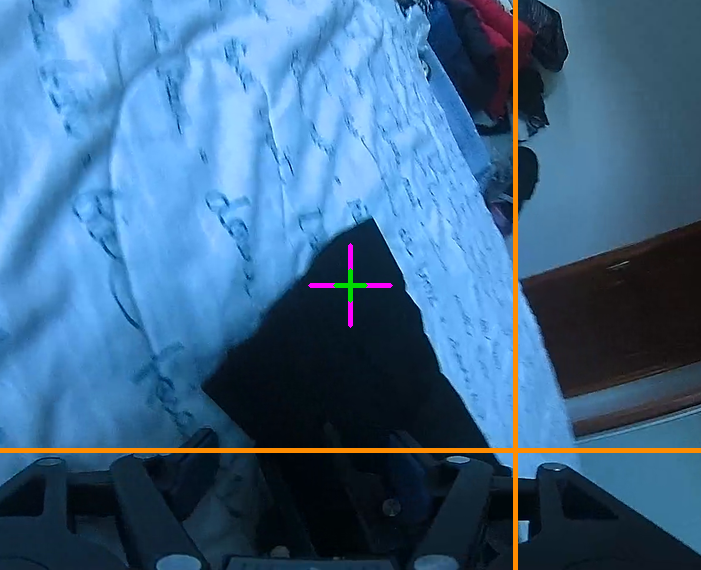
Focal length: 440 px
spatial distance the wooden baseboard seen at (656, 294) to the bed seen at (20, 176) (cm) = 289.8
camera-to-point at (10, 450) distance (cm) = 8.5
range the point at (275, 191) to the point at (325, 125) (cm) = 11.2
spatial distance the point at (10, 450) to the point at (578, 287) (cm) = 275.4
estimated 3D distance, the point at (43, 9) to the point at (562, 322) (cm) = 282.0
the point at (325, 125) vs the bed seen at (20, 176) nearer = bed seen at (20, 176)
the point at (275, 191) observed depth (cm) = 23.5
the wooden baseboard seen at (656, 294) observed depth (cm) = 221.5
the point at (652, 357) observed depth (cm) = 232.3
